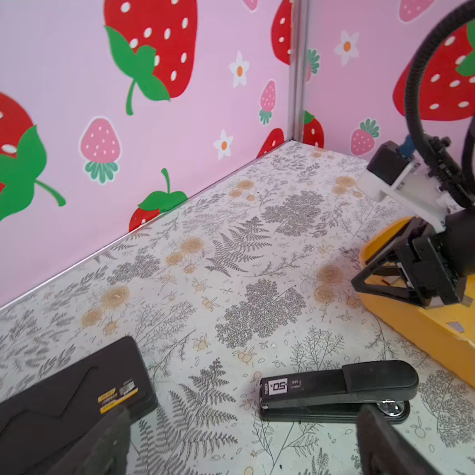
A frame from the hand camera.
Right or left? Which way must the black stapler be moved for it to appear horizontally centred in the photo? left
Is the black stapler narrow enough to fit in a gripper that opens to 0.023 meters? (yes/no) no
